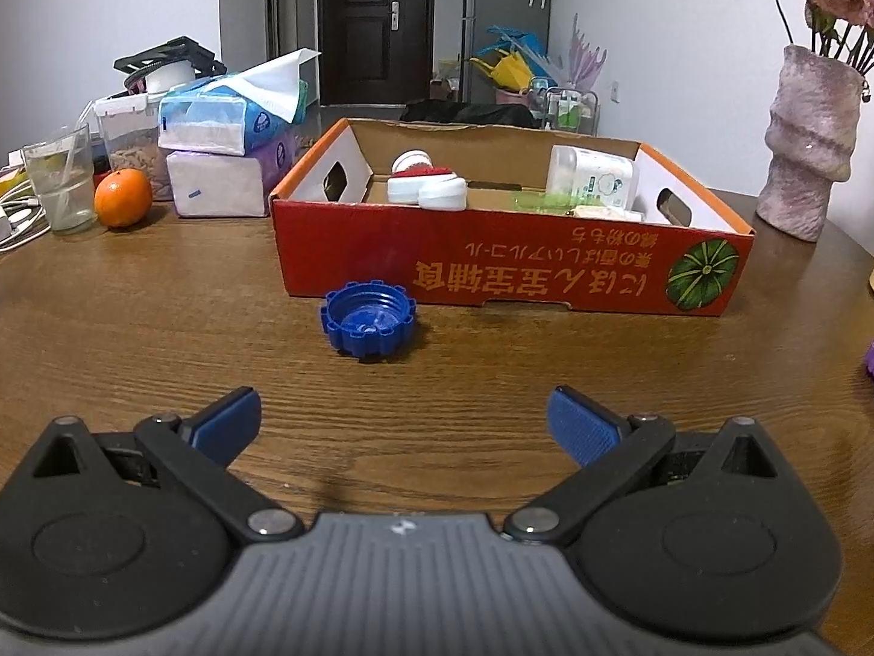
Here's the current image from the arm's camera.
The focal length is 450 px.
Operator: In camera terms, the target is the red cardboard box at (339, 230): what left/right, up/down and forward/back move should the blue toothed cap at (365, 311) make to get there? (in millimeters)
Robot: Left: 15 mm; up: 49 mm; back: 12 mm.
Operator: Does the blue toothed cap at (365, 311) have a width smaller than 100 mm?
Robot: Yes.
